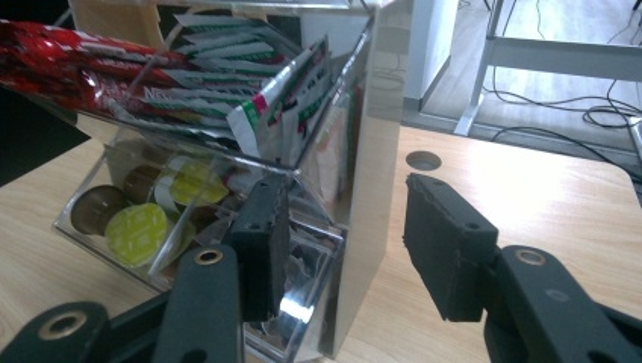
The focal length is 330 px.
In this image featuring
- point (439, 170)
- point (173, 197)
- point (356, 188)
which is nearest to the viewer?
point (356, 188)

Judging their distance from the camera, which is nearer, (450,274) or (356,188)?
(450,274)

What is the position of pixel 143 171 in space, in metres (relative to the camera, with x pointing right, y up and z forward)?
(-0.179, 0.009, 0.332)

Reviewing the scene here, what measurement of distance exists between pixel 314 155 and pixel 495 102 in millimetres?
2142

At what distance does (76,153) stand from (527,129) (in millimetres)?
1923

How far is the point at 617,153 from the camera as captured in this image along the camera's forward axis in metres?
1.528

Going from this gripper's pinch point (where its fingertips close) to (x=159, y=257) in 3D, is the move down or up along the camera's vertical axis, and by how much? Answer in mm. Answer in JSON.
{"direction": "down", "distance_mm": 53}

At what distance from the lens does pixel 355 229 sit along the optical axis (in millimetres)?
223

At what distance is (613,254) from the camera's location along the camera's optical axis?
1.091ft

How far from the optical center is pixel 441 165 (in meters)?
0.466

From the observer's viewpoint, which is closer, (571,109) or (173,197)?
(173,197)

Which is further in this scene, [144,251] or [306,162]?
[144,251]

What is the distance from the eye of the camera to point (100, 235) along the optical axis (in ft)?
1.004

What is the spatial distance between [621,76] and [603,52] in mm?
152

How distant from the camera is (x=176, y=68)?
8.67 inches

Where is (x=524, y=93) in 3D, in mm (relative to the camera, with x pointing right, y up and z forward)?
(1276, 551, 2042)

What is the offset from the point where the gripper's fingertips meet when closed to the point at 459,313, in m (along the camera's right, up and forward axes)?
(0.023, -0.024, -0.037)

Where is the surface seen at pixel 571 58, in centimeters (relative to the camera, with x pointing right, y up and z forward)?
(118.3, 57.9, 153.7)

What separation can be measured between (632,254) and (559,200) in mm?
88

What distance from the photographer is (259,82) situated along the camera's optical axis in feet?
0.627

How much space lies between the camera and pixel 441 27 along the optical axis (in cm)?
189.0

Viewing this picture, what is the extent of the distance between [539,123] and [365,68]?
199.0 cm

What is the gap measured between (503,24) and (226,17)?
2024 mm

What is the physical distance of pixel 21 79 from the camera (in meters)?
0.203

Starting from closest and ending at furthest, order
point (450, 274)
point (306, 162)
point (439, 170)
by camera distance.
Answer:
1. point (450, 274)
2. point (306, 162)
3. point (439, 170)

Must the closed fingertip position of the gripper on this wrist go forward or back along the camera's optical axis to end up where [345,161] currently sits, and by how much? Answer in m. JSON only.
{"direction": "forward", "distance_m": 0.081}

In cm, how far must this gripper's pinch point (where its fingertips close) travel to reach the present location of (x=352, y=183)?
9.8
